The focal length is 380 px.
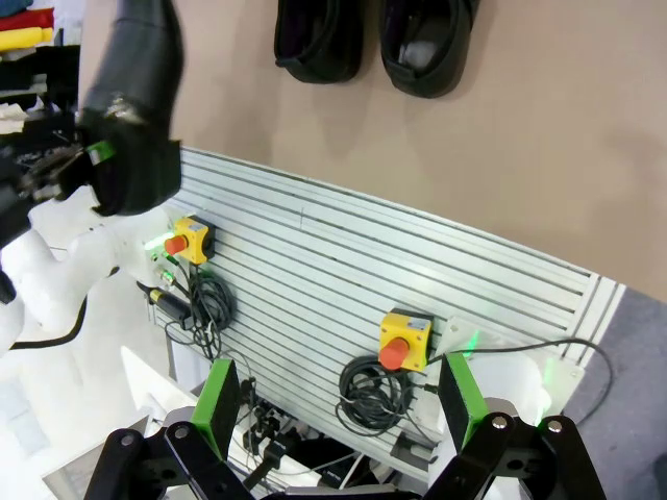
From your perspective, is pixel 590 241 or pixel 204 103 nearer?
pixel 590 241

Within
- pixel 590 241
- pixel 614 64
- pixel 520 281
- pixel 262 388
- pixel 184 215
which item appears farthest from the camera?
pixel 262 388

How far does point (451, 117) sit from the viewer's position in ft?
1.167

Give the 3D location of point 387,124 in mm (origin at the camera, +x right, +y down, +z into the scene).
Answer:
(59, -146, 393)

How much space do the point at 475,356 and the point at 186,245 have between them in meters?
0.594

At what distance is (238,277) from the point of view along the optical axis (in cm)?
80.1

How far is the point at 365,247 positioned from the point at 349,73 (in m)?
0.306

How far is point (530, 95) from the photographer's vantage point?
30.7cm

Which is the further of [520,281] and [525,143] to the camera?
[520,281]

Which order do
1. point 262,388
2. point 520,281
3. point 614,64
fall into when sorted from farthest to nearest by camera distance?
1. point 262,388
2. point 520,281
3. point 614,64

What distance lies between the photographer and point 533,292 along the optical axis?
496mm

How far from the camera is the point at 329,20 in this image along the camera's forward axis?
29.8 cm

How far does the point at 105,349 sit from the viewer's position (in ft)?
5.423

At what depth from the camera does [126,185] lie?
1.105ft

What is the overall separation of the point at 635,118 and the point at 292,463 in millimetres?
879

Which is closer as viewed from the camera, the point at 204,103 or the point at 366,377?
the point at 204,103

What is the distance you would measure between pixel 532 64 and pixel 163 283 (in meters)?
0.876

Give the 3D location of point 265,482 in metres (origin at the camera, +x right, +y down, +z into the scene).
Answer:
(-0.172, 0.570, 0.840)

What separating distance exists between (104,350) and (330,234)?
1614 millimetres

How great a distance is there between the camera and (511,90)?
1.034ft

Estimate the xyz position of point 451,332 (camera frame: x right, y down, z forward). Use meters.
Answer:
(0.188, 0.117, 0.574)

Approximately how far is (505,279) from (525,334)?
9.6 centimetres

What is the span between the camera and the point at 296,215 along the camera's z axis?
66.7 cm
